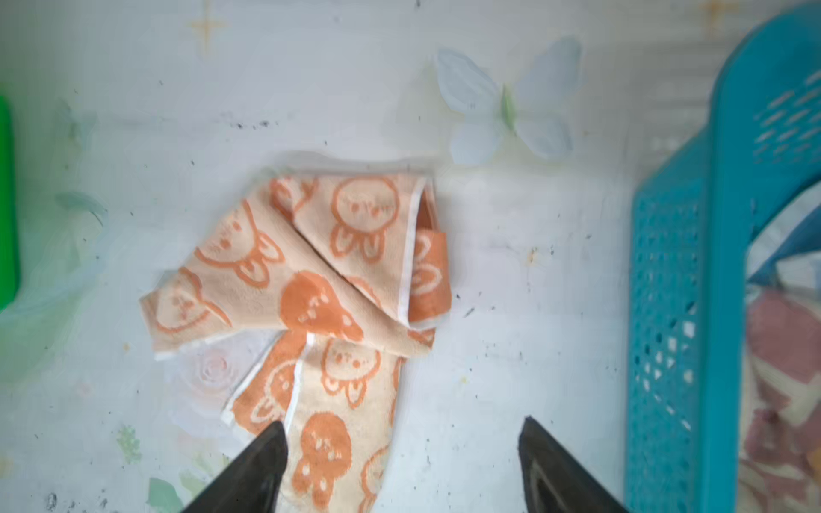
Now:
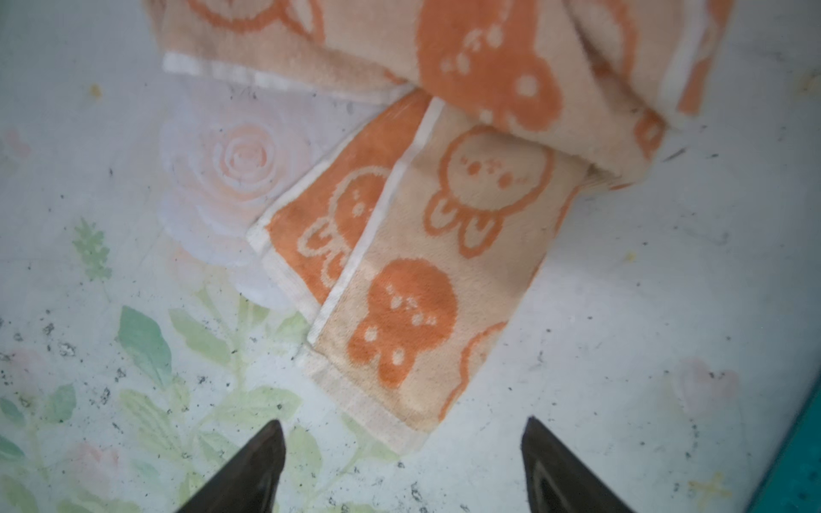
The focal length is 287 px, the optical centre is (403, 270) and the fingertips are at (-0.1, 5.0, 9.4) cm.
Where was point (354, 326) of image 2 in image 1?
[295, 466]
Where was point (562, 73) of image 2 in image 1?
[356, 317]
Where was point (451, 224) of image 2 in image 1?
[339, 388]
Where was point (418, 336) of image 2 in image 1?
[333, 468]
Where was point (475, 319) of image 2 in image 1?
[362, 451]
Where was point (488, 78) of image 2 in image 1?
[328, 317]
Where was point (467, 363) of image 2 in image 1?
[366, 482]
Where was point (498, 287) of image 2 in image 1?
[371, 427]
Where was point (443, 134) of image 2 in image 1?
[321, 337]
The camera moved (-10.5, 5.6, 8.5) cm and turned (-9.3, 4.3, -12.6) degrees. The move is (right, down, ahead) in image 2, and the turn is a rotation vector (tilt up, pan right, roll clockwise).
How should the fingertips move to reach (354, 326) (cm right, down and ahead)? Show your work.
Same point in image 1: (295, 466)
Lens distortion: small
Corrected for the turn = (295, 466) rotated by (9.3, -4.3, 12.6) degrees = (246, 382)
Shift in x = 246 - 354 = -108 px
Pixels from centre = 246 - 403 = -157 px
Depth = (focal length × move right - pixels from centre × move ahead) / shift = (287 × (-10.5) - (-157) × 8.5) / (-108) = (-3013.5 - (-1334.5)) / (-108) = -1679 / (-108) = 15.5 cm
Right of the camera ≈ -2.6 cm
Down from the camera ≈ 2.8 cm
Offset = (right, down, depth) - fingertips = (-2.6, 2.8, 15.5) - (-0.1, 5.0, 9.4) = (-2.5, -2.2, 6.1) cm
Between the fingers? no
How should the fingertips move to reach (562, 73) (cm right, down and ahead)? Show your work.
Same point in image 1: (356, 317)
Lens distortion: small
Corrected for the turn = (356, 317) rotated by (9.3, -4.3, 12.6) degrees = (330, 257)
Shift in x = 330 - 562 = -232 px
Pixels from centre = 330 - 403 = -73 px
Depth = (focal length × move right - pixels from centre × move ahead) / shift = (287 × (-10.5) - (-73) × 8.5) / (-232) = (-3013.5 - (-620.5)) / (-232) = -2393 / (-232) = 10.3 cm
Right of the camera ≈ 5.7 cm
Down from the camera ≈ -6.6 cm
Offset = (right, down, depth) - fingertips = (5.7, -6.6, 10.3) - (-0.1, 5.0, 9.4) = (5.8, -11.6, 0.9) cm
Between the fingers? no
